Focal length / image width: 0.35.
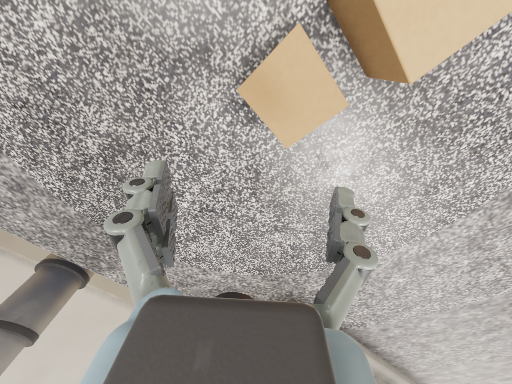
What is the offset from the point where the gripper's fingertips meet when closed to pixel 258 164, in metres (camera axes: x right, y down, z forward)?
(0.006, -0.040, 0.137)

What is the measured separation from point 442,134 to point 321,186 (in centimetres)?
16.1

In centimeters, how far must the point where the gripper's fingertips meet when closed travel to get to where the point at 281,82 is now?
12.8

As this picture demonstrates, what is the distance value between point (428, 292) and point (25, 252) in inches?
98.57

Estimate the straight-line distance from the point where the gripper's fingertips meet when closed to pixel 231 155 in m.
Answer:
0.144

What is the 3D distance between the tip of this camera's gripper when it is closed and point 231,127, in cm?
14.0

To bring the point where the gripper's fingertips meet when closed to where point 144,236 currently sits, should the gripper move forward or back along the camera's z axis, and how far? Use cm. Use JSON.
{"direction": "back", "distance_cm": 6.9}

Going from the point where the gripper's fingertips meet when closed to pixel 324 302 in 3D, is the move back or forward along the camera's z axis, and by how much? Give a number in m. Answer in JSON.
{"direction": "back", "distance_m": 0.074}

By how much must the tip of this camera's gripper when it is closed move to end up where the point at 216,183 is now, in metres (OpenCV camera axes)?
(-0.059, -0.013, 0.158)

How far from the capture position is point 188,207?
333 millimetres

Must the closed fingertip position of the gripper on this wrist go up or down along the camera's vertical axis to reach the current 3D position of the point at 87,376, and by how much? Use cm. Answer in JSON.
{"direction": "down", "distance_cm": 3.9}

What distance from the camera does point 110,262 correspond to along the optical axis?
43.0cm

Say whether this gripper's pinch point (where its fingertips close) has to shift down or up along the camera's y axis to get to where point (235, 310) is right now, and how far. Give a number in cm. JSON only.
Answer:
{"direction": "down", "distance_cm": 2.0}

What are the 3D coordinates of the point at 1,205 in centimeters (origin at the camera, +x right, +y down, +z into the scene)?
(-45.5, 2.4, 34.6)

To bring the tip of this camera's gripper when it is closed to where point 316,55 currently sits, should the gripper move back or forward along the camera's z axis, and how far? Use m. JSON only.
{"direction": "forward", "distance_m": 0.034}

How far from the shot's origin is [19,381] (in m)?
1.253

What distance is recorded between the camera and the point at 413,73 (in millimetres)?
147

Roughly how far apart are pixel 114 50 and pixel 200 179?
17.6 cm

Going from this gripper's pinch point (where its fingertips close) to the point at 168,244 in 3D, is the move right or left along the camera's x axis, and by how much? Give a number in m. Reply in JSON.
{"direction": "left", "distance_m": 0.046}

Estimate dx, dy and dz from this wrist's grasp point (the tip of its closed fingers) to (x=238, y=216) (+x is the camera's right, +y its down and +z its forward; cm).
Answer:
(-2.8, 4.3, 19.5)
